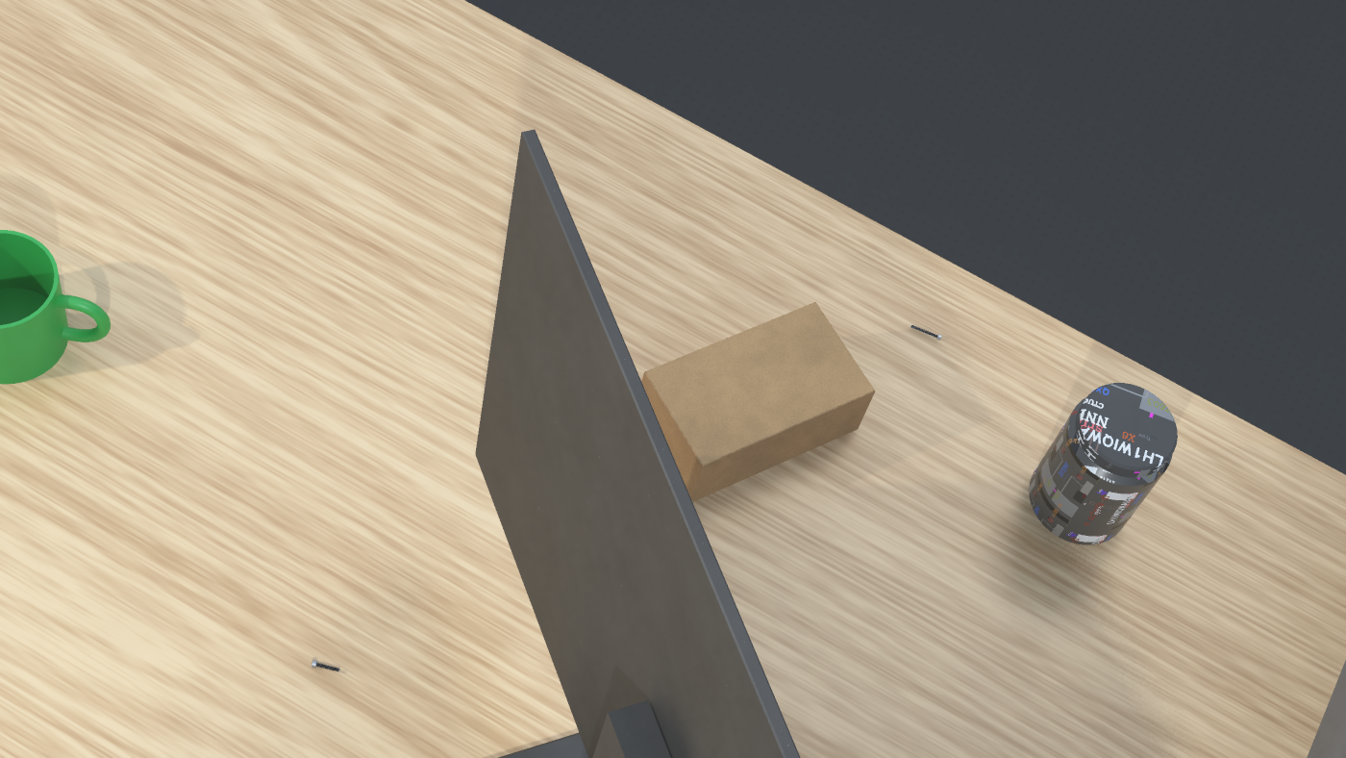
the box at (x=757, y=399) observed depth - 155 centimeters.
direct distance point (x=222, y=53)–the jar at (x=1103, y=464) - 80 centimeters.
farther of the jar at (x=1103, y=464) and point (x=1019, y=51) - Point (x=1019, y=51).
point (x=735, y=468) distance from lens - 156 centimeters.
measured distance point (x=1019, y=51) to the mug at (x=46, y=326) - 180 centimeters.
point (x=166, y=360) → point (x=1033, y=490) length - 68 centimeters.
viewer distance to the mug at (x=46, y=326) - 150 centimeters.
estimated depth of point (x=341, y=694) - 145 centimeters.
